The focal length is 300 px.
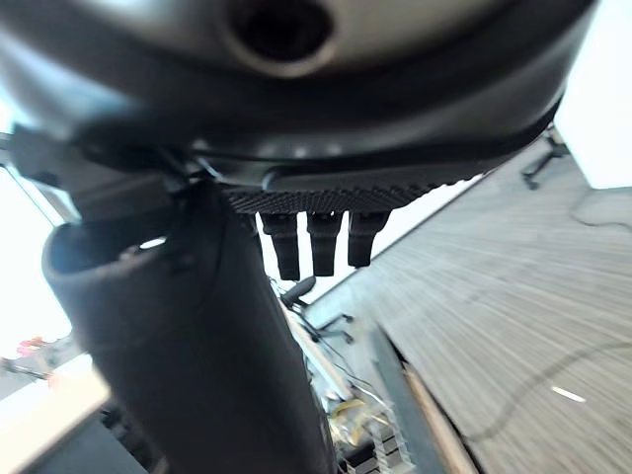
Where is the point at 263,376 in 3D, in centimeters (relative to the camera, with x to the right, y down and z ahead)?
(-1.2, 2.9, 6.8)

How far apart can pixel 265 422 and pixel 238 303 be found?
0.031 m

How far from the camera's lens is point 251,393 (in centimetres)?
6.6

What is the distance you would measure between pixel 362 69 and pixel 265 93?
1.5cm

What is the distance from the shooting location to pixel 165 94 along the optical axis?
4.2cm

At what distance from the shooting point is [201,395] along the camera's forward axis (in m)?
0.061

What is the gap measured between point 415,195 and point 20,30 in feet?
0.245

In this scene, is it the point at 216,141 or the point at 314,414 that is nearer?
the point at 216,141

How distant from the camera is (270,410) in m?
0.070

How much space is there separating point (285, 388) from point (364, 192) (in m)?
0.051

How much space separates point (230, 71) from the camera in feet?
0.139

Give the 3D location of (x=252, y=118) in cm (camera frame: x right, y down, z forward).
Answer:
(-1.0, -2.0, 4.6)

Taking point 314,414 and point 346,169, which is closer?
point 346,169

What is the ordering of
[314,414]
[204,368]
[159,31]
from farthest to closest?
[314,414] → [204,368] → [159,31]

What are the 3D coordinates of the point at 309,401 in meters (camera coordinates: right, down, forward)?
(-0.001, 0.043, 0.084)

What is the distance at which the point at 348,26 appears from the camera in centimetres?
3.9

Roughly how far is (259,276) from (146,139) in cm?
3.4

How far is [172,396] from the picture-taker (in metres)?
0.059

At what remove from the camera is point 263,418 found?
0.227ft

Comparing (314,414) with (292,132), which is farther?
(314,414)

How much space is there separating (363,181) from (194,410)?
0.059 metres

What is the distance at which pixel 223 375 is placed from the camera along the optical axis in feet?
0.202

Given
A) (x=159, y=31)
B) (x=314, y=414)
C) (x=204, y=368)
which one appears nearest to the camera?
(x=159, y=31)
